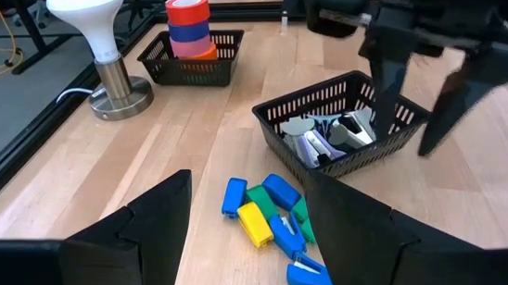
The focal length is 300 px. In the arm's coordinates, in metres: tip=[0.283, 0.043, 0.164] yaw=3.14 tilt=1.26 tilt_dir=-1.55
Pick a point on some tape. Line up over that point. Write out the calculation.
Tape: at (186, 7)
Where the gripper would land: below the image
Error right in the image ≈ -0.060 m
Error up in the image ≈ 0.372 m
Image right, in the arm's axes = (cos(yaw), sin(yaw)) = (cos(3.14), sin(3.14)) = (-1.000, 0.002)
Image up, in the arm's axes = (-sin(yaw), cos(yaw)) = (-0.002, -1.000)
Move = error right × image right + error up × image up = -0.060 × (-1.000, 0.002) + 0.372 × (-0.002, -1.000) = (0.059, -0.372) m
New position = tip + move = (0.283, 0.043) + (0.059, -0.372) = (0.342, -0.329) m
Distance to move = √(0.059² + (-0.372)²) = 0.377 m
Already lined up (within 0.02 m)? 0.377 ≥ 0.02, so no
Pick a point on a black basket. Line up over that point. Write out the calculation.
Black basket: at (172, 71)
Where the gripper would land: below the image
Error right in the image ≈ -0.097 m
Error up in the image ≈ 0.367 m
Image right, in the arm's axes = (cos(yaw), sin(yaw)) = (cos(3.14), sin(3.14)) = (-1.000, 0.002)
Image up, in the arm's axes = (-sin(yaw), cos(yaw)) = (-0.002, -1.000)
Move = error right × image right + error up × image up = -0.097 × (-1.000, 0.002) + 0.367 × (-0.002, -1.000) = (0.096, -0.367) m
New position = tip + move = (0.283, 0.043) + (0.096, -0.367) = (0.379, -0.324) m
Distance to move = √(0.096² + (-0.367)²) = 0.379 m
Already lined up (within 0.02 m)? 0.379 ≥ 0.02, so no
